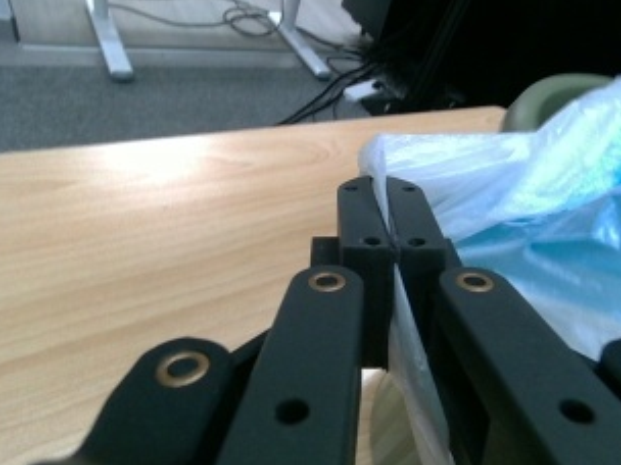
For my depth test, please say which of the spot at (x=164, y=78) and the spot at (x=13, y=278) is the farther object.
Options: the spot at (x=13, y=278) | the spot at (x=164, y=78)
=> the spot at (x=164, y=78)
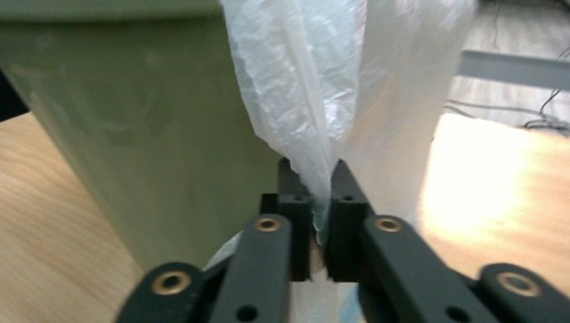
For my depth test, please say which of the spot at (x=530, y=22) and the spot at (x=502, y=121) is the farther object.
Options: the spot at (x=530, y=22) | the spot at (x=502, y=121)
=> the spot at (x=530, y=22)
